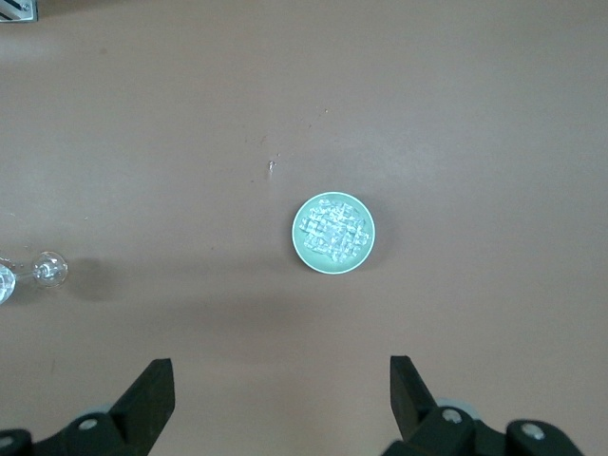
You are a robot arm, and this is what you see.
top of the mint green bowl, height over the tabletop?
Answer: Measured up from the tabletop, the highest point of the mint green bowl is at 3.9 centimeters.
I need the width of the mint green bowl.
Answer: The width of the mint green bowl is 13.7 centimeters.
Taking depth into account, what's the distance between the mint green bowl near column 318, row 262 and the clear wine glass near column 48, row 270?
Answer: The 3D distance between the mint green bowl near column 318, row 262 and the clear wine glass near column 48, row 270 comes to 51.3 centimeters.
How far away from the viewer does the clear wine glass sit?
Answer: As far as I can tell, the clear wine glass is 69.0 centimeters from the camera.
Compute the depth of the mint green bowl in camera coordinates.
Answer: The camera sees the mint green bowl at a depth of 62.6 centimeters.
